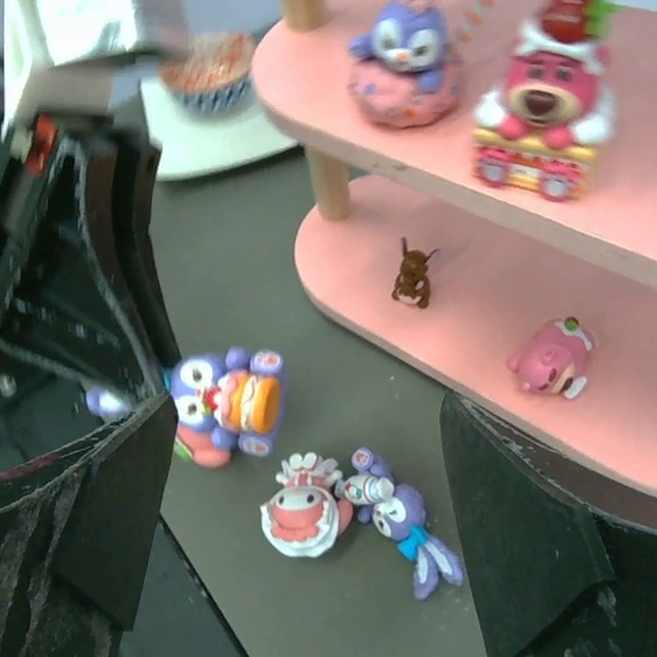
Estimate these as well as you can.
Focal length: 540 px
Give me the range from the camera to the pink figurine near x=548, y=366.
Around 328 millimetres.
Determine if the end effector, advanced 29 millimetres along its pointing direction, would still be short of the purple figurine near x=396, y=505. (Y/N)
Y.
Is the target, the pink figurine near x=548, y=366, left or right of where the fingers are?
Right.
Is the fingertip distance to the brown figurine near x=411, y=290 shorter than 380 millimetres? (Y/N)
Y.
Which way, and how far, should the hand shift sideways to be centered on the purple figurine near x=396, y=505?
Right 49 millimetres.
